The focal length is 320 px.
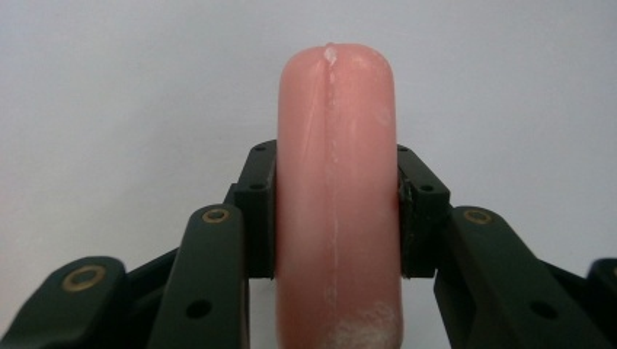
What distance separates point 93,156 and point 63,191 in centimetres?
2.0

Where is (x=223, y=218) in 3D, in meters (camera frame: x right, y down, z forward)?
(-0.020, 0.010, 0.075)

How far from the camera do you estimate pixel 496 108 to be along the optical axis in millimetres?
169

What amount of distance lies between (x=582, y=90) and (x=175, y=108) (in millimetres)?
221

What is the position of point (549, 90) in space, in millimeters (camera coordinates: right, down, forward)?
(134, -47, 174)

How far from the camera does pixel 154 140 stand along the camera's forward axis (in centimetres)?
15.1

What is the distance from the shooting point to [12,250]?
136 millimetres

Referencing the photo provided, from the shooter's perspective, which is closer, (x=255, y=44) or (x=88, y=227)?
(x=88, y=227)

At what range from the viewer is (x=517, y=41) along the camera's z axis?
0.178m

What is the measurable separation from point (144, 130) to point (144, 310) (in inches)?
4.38

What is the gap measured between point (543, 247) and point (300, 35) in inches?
6.50

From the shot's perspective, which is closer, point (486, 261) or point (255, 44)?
point (486, 261)

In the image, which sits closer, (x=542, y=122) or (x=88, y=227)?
(x=88, y=227)

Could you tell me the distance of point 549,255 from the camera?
0.512ft

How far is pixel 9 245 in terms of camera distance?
136mm

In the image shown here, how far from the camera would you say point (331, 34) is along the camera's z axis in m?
0.169

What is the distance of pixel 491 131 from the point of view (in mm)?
167

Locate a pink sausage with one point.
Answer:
(336,197)
